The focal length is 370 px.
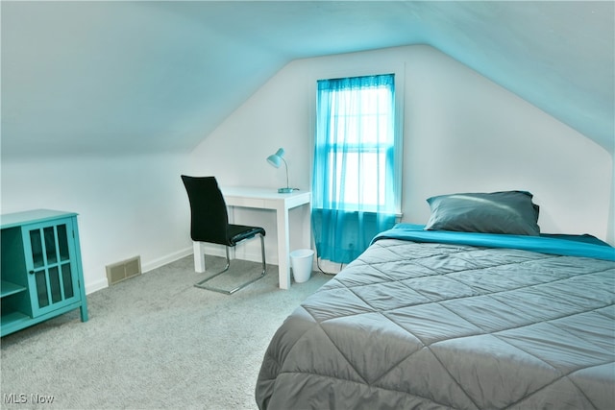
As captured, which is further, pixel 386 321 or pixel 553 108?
pixel 553 108

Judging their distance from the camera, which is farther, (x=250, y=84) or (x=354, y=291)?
(x=250, y=84)

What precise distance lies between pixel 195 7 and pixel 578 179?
109 inches

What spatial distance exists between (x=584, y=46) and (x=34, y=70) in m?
2.54

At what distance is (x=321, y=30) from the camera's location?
2.61 metres

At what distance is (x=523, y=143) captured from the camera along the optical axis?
2.78m

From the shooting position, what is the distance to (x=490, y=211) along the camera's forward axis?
2523 millimetres

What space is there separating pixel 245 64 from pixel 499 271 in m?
2.42

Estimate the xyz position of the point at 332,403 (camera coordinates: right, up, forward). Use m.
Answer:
(0.08, -0.66, 1.25)

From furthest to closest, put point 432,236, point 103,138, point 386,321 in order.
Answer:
point 103,138
point 432,236
point 386,321

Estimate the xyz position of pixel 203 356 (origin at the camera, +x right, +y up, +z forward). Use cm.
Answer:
(-62, -90, 223)

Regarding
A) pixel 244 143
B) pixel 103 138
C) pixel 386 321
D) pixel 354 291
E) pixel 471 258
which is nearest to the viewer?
pixel 386 321

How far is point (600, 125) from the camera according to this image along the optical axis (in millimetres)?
2131

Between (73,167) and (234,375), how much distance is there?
219 centimetres

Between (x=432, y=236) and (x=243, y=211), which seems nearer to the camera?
(x=432, y=236)

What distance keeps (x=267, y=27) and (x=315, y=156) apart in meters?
1.23

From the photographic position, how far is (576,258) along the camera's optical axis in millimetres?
1980

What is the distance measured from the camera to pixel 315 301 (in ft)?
5.03

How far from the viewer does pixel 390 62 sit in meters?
3.12

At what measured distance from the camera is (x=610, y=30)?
105 cm

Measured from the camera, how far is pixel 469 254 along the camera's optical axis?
2.08m

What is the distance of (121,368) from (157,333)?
1.24 ft

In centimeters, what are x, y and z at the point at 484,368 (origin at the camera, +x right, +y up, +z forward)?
(53, -48, 111)
